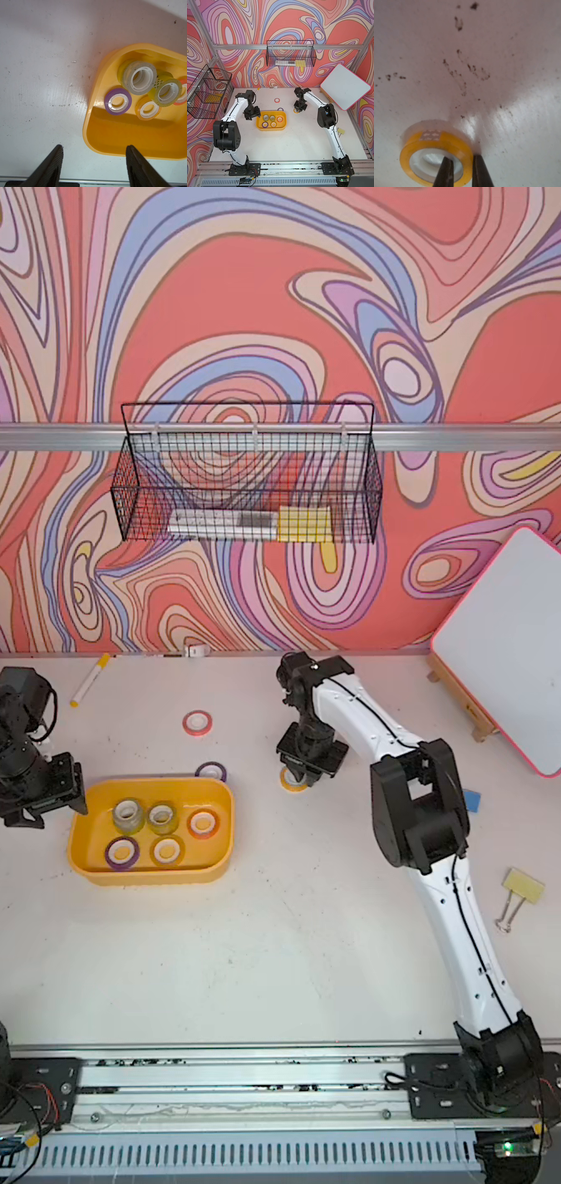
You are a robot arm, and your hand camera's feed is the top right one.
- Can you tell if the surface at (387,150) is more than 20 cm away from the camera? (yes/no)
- no
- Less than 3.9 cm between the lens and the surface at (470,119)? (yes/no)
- no
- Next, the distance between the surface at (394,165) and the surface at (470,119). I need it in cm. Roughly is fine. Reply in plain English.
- The surface at (470,119) lies at a distance from the surface at (394,165) of about 8 cm.
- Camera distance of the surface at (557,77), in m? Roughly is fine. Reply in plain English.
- Along the camera's viewing axis, the surface at (557,77) is 0.06 m out.
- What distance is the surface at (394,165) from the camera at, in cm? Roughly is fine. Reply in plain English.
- In this image, the depth of the surface at (394,165) is roughly 11 cm.
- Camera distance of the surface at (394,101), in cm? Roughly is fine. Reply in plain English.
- From where the picture was taken, the surface at (394,101) is about 8 cm away.
